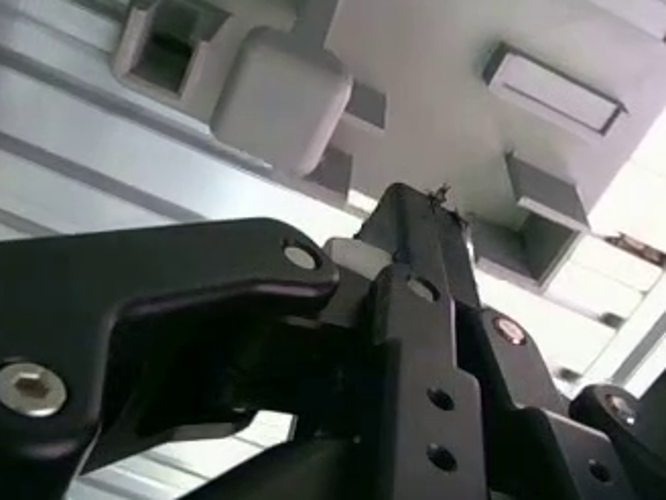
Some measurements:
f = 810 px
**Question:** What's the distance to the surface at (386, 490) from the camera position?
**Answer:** Estimated at 75 mm.

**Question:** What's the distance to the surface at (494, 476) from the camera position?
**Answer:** Estimated at 105 mm.

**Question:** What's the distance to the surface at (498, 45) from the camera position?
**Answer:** Estimated at 326 mm.

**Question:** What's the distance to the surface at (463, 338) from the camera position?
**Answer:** Estimated at 125 mm.

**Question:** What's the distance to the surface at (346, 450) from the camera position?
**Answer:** Estimated at 88 mm.

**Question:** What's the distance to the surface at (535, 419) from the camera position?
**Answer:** Estimated at 100 mm.

